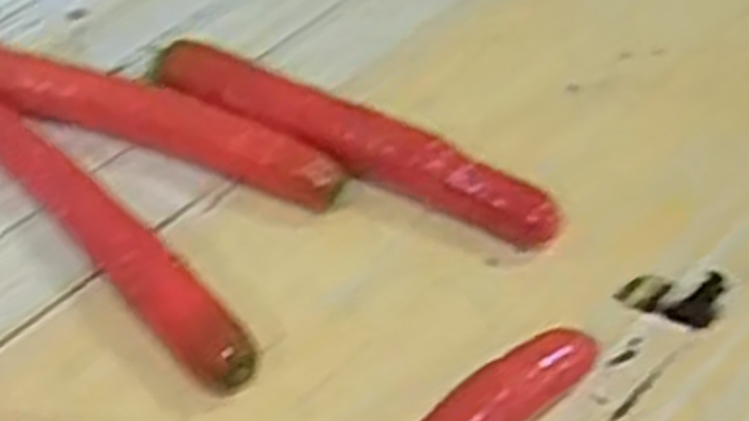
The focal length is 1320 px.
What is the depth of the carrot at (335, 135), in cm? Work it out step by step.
Opposite edges: (160, 51), (558, 228)
Real span ≈ 23.8 cm
Span in pixels = √((558 − 160)² + (228 − 51)²) = 436 px
Distance from the camera = focal length × real span ÷ span in pixels = 1320 × 23.8 ÷ 436 = 72.1 cm
